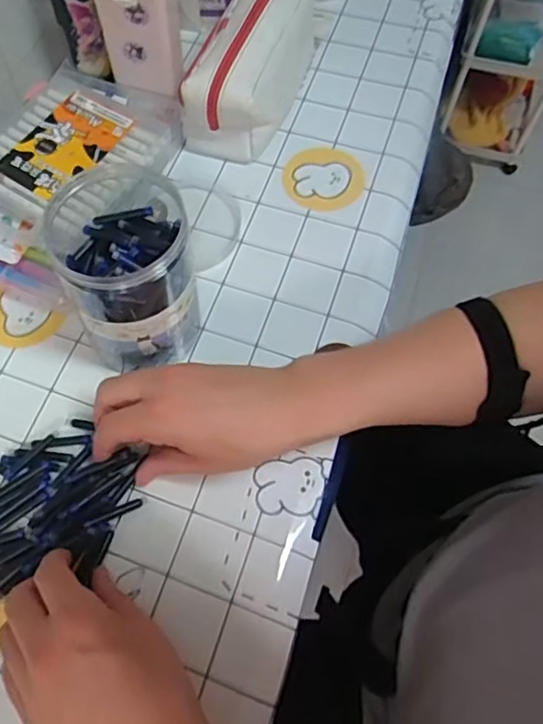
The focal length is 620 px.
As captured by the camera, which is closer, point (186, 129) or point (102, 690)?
point (102, 690)

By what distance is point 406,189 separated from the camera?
2.064 feet

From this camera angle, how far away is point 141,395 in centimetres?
42.6

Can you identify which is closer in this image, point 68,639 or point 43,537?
point 68,639

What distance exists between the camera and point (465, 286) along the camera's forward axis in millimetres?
2018

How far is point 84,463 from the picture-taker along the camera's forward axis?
0.48 metres

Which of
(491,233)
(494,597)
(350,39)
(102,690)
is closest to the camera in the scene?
(102,690)

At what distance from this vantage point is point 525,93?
1653 millimetres

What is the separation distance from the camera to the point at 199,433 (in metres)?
0.41

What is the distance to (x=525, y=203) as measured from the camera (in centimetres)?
185.6

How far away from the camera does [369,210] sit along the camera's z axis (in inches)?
24.05

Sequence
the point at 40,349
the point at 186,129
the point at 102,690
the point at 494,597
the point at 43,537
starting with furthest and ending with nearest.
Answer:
the point at 186,129 > the point at 40,349 > the point at 43,537 > the point at 494,597 > the point at 102,690

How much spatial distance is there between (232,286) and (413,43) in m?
0.39

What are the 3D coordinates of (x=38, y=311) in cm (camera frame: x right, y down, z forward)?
(-21.1, -4.6, 53.6)

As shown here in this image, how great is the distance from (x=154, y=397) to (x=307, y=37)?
1.604ft

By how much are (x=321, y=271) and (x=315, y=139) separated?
167mm

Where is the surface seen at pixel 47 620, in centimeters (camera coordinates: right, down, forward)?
(-13.3, 14.9, 36.3)

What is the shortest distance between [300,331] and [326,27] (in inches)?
15.64

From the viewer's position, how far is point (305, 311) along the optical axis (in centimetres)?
55.5

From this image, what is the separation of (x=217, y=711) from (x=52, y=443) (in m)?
0.22

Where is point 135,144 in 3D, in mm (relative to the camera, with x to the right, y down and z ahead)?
(-130, -208, 564)

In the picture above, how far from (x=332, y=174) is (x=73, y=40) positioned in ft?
1.00

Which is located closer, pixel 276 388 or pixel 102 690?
pixel 102 690
